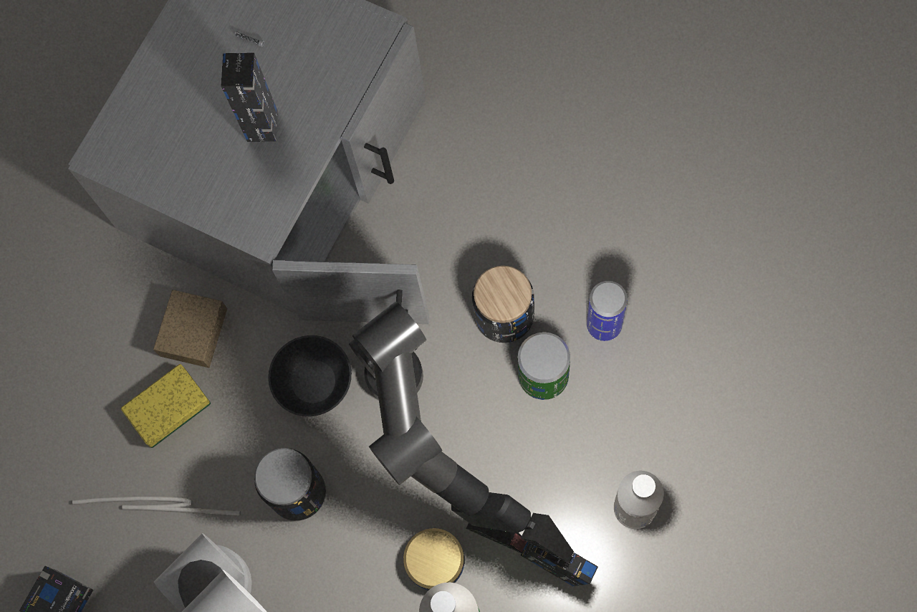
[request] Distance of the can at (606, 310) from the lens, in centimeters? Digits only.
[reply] 204
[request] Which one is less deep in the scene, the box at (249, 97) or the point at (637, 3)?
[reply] box at (249, 97)
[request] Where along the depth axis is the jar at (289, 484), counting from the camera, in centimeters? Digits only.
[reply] 199
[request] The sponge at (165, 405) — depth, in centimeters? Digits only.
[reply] 214
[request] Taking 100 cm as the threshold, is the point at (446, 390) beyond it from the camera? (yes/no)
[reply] Yes.
